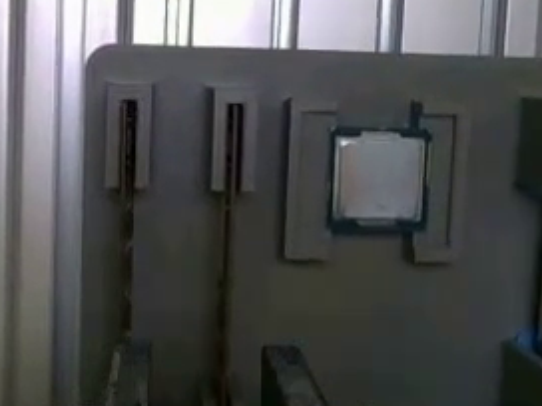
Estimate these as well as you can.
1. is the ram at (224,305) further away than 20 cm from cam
yes
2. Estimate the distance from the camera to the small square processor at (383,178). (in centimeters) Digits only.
28.7
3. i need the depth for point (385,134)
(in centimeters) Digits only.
28.4
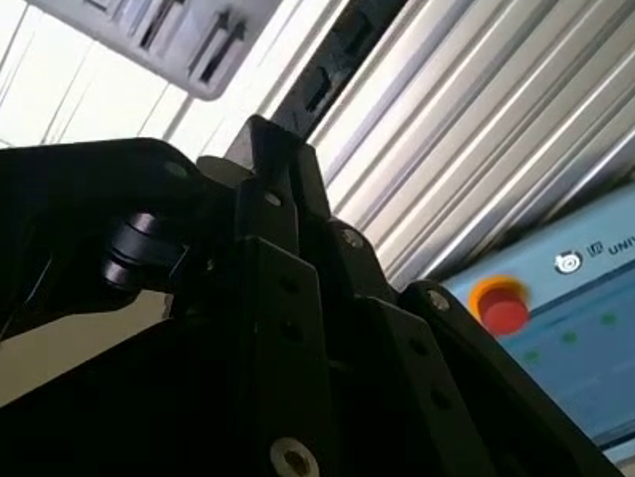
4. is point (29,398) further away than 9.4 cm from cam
no
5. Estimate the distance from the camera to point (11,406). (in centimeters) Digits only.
6.3
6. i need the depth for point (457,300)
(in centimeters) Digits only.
12.5
